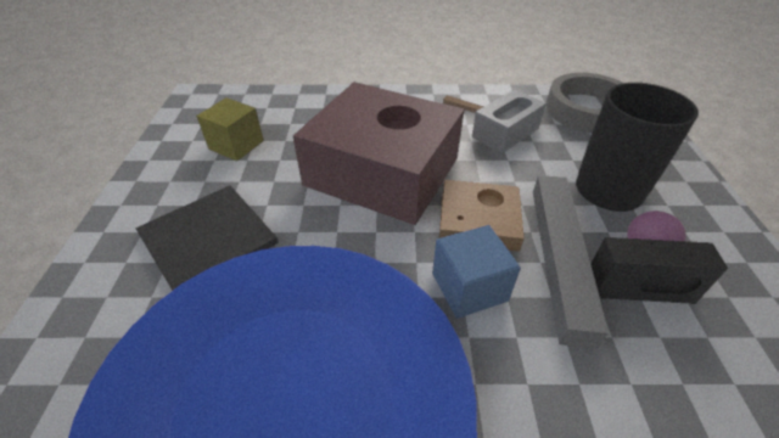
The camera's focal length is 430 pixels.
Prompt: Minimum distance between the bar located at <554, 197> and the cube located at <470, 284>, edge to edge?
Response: ~3 centimetres.

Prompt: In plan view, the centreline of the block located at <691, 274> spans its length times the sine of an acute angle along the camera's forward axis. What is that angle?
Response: ~4 degrees.

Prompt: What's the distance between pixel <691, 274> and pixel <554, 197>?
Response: ~12 centimetres.

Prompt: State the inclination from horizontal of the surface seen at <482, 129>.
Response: ~90 degrees.

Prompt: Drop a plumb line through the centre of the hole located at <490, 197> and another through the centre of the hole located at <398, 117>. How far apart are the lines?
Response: ~10 centimetres.

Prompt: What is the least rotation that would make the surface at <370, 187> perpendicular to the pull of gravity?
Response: ~90 degrees.

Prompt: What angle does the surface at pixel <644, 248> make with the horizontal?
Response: ~0 degrees.

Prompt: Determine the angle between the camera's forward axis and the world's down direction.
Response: ~45 degrees.

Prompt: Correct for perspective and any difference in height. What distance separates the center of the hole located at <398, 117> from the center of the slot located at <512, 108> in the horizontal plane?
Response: ~14 centimetres.

